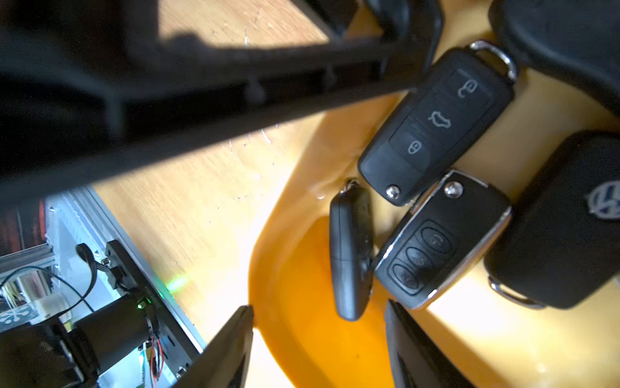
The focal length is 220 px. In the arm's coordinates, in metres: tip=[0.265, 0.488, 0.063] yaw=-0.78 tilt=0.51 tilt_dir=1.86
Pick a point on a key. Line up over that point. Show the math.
Key: pixel (350, 249)
Going straight down, the gripper lands at: (331, 289)
Error right in the image ~ 0.009 m
Error up in the image ~ 0.022 m
Image right, in the arm's axes = (cos(yaw), sin(yaw)) = (cos(-0.78), sin(-0.78)) = (0.711, -0.703)
Image up, in the arm's axes = (-sin(yaw), cos(yaw)) = (0.703, 0.711)
Move = error right * image right + error up * image up = 0.009 * (0.711, -0.703) + 0.022 * (0.703, 0.711) = (0.022, 0.009) m
Goal = tip + move = (0.265, 0.488) + (0.022, 0.009) = (0.287, 0.497) m
Length of the move = sqrt(0.022**2 + 0.009**2) = 0.024 m
Already lined up (within 0.02 m)? 0.024 >= 0.02, so no
